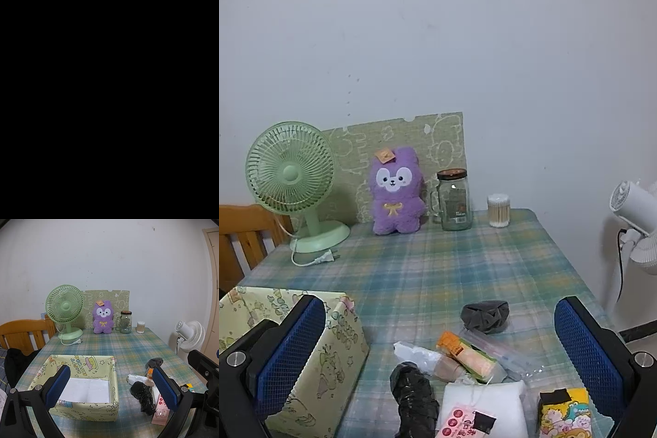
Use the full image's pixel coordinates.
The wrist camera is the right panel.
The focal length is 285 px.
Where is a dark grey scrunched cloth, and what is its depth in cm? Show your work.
Pixel: (485, 316)
Endpoints: (462, 320), (509, 314)
Size in the image = √((509 − 462)² + (320 − 314)²) = 47 px
Actual size ≈ 5.8 cm
Depth = focal length × actual size / size in the image = 285 × 5.8 / 47 = 35.2 cm
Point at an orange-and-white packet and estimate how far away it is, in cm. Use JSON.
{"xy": [468, 354], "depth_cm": 26.0}
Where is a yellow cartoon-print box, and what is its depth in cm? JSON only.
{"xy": [331, 367], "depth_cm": 23.9}
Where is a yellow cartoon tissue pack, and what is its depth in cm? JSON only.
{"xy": [564, 419], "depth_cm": 19.3}
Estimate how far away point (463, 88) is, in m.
0.683
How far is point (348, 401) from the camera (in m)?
0.263
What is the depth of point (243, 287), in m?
0.326
